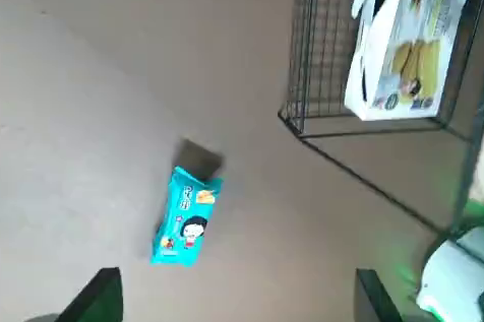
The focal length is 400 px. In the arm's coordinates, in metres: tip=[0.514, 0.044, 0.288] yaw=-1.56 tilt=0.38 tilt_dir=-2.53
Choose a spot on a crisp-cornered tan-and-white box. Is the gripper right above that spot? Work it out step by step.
Crisp-cornered tan-and-white box: pixel (415, 43)
Spot straight below the gripper: (195, 81)
Gap right in the image ≈ 0.207 m
Gap up in the image ≈ 0.038 m
Image right, in the arm's axes = (cos(yaw), sin(yaw)) = (cos(-1.56), sin(-1.56)) = (0.011, -1.000)
Image up, in the arm's axes = (-sin(yaw), cos(yaw)) = (1.000, 0.011)
Move = gap right × image right + gap up × image up = 0.207 × (0.011, -1.000) + 0.038 × (1.000, 0.011) = (0.040, -0.207) m
Target = tip + move = (0.514, 0.044) + (0.040, -0.207) = (0.554, -0.163) m
Distance to move = √(0.040² + (-0.207)²) = 0.211 m
Lined up (within 0.02 m)? 0.211 ≥ 0.02, so no
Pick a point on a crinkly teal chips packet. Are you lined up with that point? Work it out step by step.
Crinkly teal chips packet: pixel (186, 216)
Spot straight below the gripper: (195, 81)
Gap right in the image ≈ -0.022 m
Gap up in the image ≈ -0.136 m
Image right, in the arm's axes = (cos(yaw), sin(yaw)) = (cos(-1.56), sin(-1.56)) = (0.011, -1.000)
Image up, in the arm's axes = (-sin(yaw), cos(yaw)) = (1.000, 0.011)
Move = gap right × image right + gap up × image up = -0.022 × (0.011, -1.000) + (-0.136) × (1.000, 0.011) = (-0.136, 0.021) m
Target = tip + move = (0.514, 0.044) + (-0.136, 0.021) = (0.378, 0.065) m
Distance to move = √((-0.136)² + 0.021²) = 0.138 m
Lined up (within 0.02 m)? 0.138 ≥ 0.02, so no
